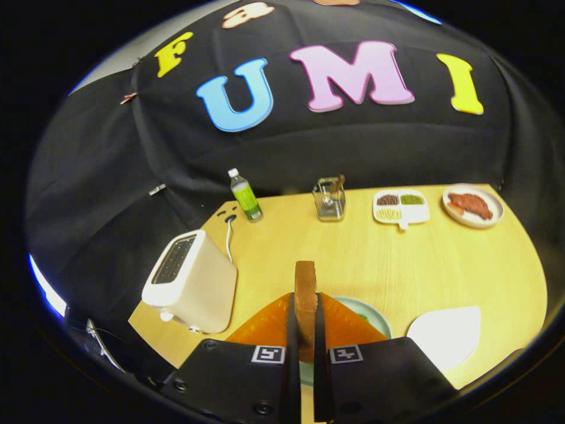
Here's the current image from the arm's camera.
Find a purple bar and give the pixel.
Not in the image.
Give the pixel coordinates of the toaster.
(x=190, y=282)
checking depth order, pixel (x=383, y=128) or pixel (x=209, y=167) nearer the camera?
Pixel (x=383, y=128).
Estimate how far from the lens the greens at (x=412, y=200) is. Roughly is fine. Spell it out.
Eighteen inches.
